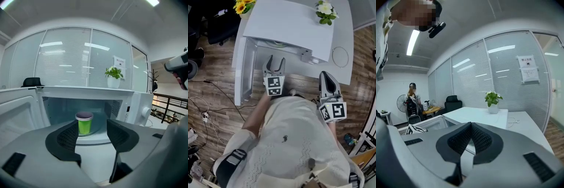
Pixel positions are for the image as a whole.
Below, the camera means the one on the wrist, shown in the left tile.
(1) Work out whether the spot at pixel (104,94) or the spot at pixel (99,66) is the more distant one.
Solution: spot at pixel (99,66)
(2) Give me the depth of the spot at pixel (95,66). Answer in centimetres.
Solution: 104.3
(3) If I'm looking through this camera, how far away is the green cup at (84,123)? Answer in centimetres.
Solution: 20.9
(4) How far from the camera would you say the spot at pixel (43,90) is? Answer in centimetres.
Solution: 14.0
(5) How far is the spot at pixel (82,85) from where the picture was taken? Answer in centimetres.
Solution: 104.7
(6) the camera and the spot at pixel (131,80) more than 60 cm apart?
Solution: Yes.
